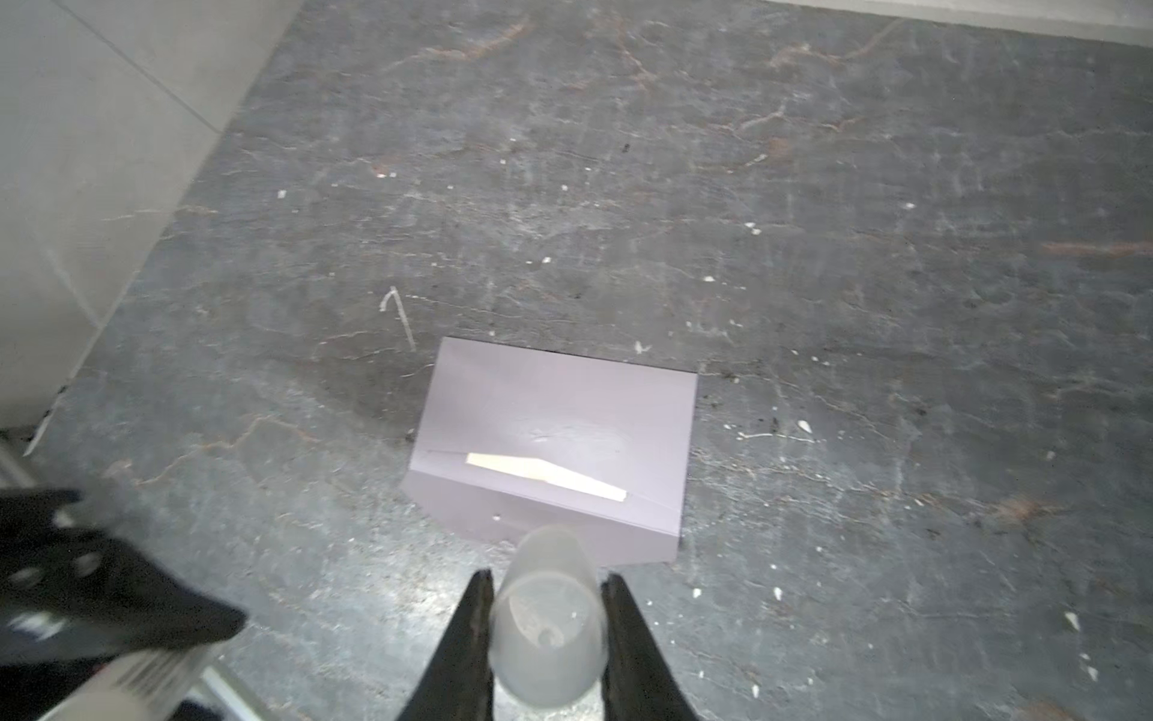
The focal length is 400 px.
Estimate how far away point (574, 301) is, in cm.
34.5
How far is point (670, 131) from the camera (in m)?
0.36
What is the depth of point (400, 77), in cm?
46.2
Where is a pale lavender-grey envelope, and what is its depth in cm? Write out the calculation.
Pixel: (598, 416)
Edges: (417, 435), (685, 474)
Span in the image = sqrt((685 - 417)^2 + (474 - 435)^2) = 271 px
Physical span ≈ 21.9 cm
Distance = focal length * physical span / span in the image = 400 * 21.9 / 271 = 32.3 cm
